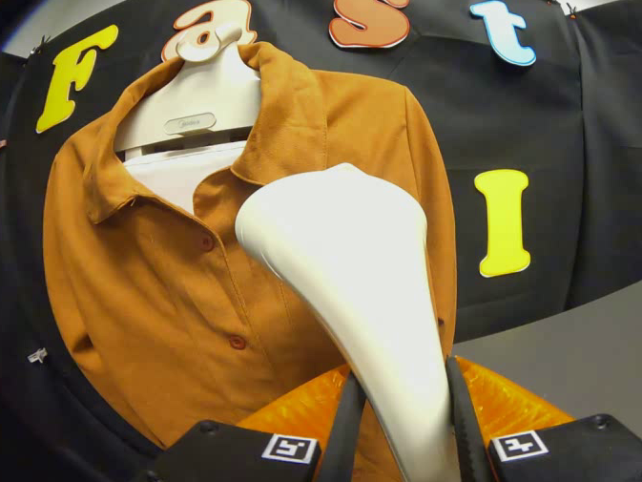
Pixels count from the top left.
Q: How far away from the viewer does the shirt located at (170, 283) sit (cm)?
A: About 23.7 centimeters.
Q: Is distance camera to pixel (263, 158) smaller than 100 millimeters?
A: No
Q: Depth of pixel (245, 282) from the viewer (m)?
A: About 0.239 meters.
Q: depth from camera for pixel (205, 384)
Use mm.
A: Looks like 248 millimeters.
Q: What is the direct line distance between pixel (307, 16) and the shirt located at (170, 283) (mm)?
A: My estimate is 729 millimeters.
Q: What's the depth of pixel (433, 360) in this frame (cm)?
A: Roughly 11.0 centimeters.
